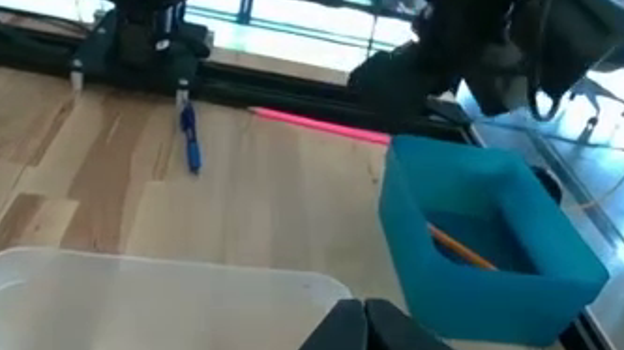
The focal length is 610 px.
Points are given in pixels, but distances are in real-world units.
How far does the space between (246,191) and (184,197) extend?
0.185 ft

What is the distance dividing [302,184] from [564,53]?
24.2 cm

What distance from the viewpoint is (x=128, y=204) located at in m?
0.473

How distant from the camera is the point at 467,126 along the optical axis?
28.71 inches

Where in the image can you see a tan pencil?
(473, 255)

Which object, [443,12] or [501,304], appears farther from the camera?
[443,12]

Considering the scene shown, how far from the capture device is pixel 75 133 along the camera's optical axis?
1.804 feet

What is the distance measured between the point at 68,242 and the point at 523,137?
314.3 centimetres

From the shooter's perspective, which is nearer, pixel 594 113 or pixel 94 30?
pixel 94 30

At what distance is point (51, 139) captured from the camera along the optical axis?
0.531m

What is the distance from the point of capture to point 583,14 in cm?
44.0

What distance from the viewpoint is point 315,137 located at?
0.652m

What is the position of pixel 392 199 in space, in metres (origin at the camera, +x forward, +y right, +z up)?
(0.497, 0.066, -0.020)

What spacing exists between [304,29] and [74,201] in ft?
10.457

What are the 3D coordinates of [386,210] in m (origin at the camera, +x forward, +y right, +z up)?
(0.517, 0.064, -0.031)

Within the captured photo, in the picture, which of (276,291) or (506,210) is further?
(506,210)

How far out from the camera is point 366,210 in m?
0.544

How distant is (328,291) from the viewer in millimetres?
340
